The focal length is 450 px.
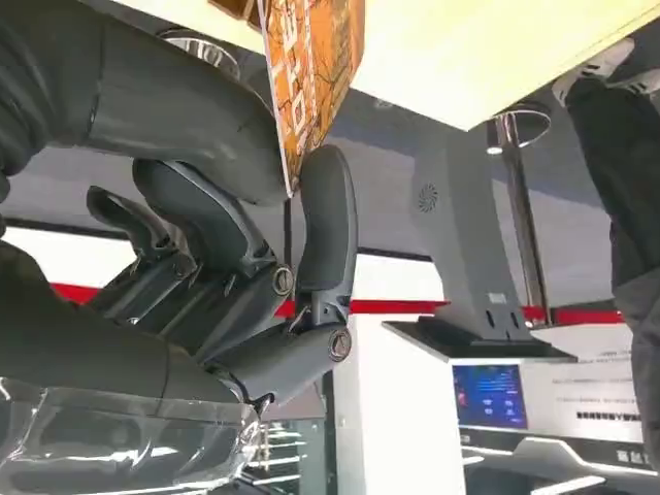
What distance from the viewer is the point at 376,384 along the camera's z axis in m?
3.50

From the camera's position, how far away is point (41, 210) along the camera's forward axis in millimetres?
2588

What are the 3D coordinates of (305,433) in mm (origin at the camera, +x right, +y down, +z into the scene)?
(-218, 1645, 3908)

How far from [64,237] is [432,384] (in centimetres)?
299.5

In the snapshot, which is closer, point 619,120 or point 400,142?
point 619,120

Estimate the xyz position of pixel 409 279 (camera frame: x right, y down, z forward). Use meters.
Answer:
(0.689, 0.283, 3.912)

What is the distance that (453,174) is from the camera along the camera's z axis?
4.601ft

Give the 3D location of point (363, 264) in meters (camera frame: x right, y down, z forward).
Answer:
(0.274, 0.143, 3.749)

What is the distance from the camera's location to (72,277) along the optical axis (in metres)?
2.77

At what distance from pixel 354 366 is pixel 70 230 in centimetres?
227.1

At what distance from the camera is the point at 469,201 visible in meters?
1.40

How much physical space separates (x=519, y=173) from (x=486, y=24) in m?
1.66

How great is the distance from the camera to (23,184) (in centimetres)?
225.0

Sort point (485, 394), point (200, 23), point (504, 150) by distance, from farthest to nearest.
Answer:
point (485, 394), point (504, 150), point (200, 23)

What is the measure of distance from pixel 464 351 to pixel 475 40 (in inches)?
34.49

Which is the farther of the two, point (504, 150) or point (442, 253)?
point (504, 150)

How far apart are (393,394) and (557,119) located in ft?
7.74

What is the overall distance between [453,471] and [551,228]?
2.06 metres

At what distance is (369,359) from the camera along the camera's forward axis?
11.608 ft

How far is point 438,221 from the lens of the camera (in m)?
1.42

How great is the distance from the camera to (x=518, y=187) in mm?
1924

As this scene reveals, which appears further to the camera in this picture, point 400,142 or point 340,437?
point 340,437

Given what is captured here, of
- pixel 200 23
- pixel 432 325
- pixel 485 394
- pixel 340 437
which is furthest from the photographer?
pixel 485 394
